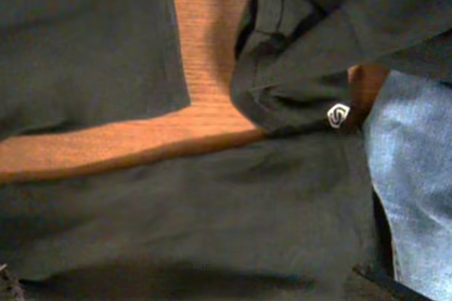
Would rotating the camera to the right push the jeans seen at <446, 138> further from the centre of view?
Options: no | yes
no
Should the gripper head right in the camera's view if it wants to get sideways closer to the small white logo seen at <337, 114>?
Options: yes | no
yes
